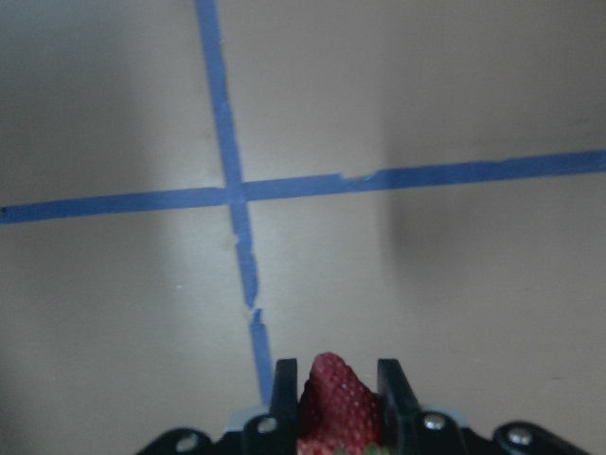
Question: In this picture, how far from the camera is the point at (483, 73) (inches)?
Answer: 7.5 inches

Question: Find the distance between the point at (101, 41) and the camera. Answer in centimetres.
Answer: 21.4 centimetres

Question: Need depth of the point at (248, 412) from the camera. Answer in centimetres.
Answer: 25.1 centimetres

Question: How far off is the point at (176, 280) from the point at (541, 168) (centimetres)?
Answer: 19.0 centimetres

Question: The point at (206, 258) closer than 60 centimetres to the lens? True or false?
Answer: true

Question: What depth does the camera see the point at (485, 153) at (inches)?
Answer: 7.8 inches

